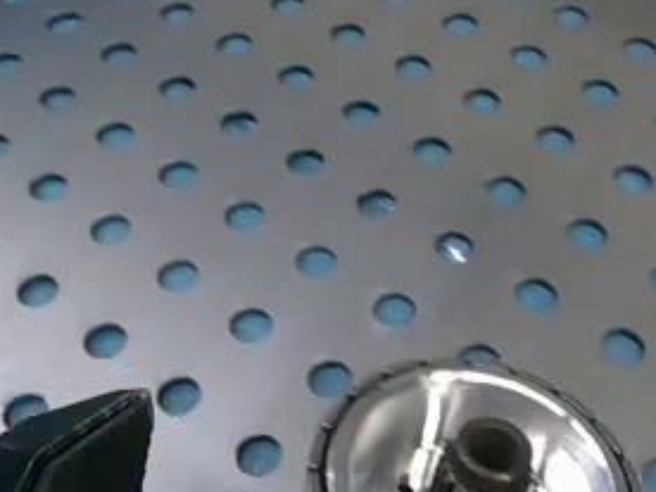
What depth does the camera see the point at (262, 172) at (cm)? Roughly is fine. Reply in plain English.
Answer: Depth: 17cm.
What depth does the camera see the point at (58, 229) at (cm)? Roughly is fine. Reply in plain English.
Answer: Depth: 16cm.
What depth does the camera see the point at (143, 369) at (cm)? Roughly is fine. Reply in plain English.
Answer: Depth: 14cm.
